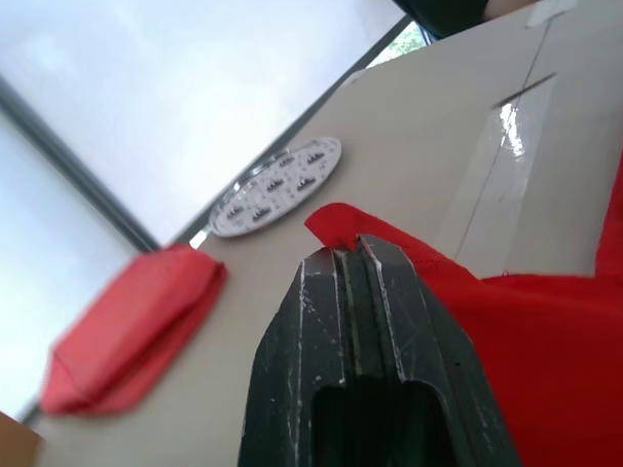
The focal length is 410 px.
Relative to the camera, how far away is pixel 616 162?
10.35 inches

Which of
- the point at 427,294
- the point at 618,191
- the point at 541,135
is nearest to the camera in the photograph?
the point at 427,294

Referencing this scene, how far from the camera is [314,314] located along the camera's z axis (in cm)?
6.4

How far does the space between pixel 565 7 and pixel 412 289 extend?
59.7 centimetres

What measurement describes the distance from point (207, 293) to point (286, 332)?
1.247ft

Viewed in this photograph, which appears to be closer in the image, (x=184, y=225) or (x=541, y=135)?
(x=541, y=135)

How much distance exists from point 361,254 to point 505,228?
0.225m

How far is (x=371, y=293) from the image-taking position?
0.228 feet

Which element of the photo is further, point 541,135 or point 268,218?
point 268,218

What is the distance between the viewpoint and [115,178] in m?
0.674

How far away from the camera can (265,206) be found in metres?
0.533

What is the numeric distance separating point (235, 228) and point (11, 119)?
1.305 feet

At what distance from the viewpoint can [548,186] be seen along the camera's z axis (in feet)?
0.918

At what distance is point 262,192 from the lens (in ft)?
1.894

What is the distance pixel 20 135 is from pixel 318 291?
71.6cm

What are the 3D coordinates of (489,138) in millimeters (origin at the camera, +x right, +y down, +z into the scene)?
(164, -87, 370)

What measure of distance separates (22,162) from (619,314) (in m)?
0.730

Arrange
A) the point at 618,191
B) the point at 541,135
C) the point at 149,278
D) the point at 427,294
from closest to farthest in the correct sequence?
the point at 427,294 < the point at 618,191 < the point at 541,135 < the point at 149,278

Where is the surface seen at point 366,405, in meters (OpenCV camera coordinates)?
(0.008, 0.025, 0.059)

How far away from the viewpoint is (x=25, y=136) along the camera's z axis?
612mm

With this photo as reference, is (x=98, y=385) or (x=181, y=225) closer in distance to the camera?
(x=98, y=385)

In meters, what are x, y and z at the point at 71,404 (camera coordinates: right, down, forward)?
(-0.237, 0.169, 0.395)

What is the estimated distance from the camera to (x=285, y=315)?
0.068 meters
